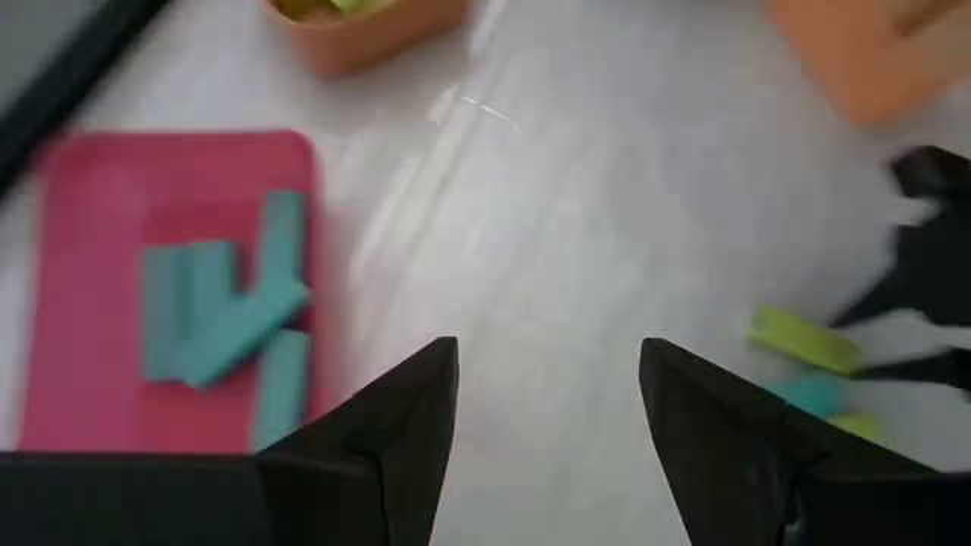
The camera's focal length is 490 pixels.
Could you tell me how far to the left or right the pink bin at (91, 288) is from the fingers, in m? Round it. left: 0.22
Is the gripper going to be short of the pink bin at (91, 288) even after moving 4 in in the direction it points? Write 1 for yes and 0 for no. 1
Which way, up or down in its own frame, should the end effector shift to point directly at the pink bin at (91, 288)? down
